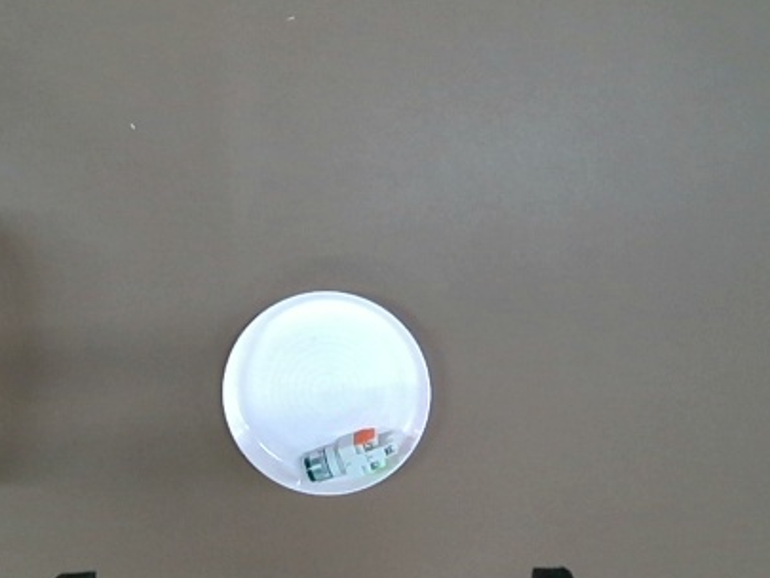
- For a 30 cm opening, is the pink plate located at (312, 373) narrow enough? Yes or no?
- Yes
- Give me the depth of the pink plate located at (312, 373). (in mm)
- Depth: 666 mm.
